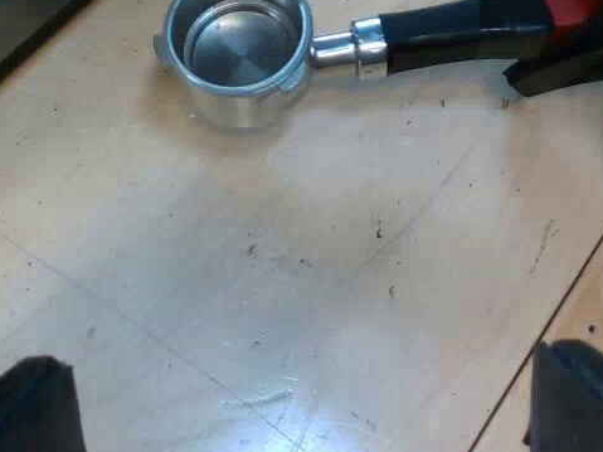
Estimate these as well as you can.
The wooden table located at (253, 293) has a depth from the camera of 12.5 inches.
Depth comparison of the spot at pixel (0, 203) and the spot at pixel (563, 399): the farther is the spot at pixel (0, 203).
distance from the spot at pixel (120, 189) to the wooden table located at (253, 293) is roughly 2.9 inches
Measured in 3D, the distance from the spot at pixel (563, 399) to the portafilter located at (360, 44) is 9.3 inches.
